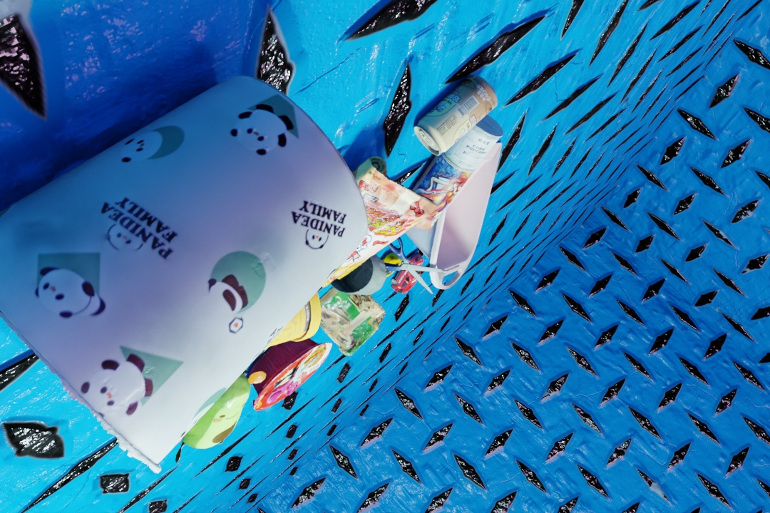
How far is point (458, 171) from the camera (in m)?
1.055
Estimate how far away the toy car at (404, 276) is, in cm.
149.0
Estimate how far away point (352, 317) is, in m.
1.224
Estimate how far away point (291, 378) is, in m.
1.240
